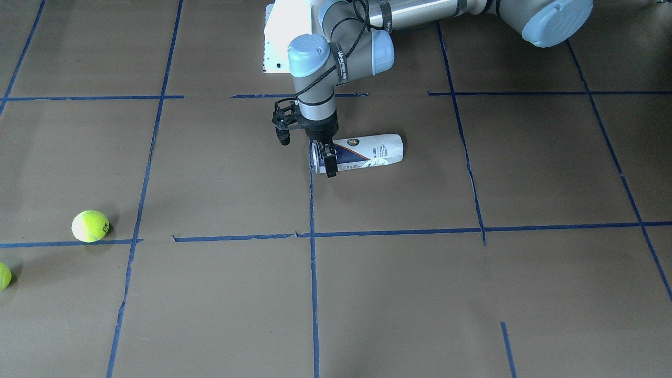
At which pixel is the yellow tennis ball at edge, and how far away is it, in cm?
(6, 274), 74.0 cm
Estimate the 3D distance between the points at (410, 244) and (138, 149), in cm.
70.7
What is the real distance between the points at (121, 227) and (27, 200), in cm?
23.9
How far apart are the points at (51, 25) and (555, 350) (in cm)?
155.4
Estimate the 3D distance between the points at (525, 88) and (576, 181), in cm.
30.3
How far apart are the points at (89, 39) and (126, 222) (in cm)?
59.4
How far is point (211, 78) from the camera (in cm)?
100.7
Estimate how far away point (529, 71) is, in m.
1.067
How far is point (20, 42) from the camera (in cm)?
101.7
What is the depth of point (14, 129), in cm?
90.7
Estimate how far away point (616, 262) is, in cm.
84.2
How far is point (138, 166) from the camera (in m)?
0.885
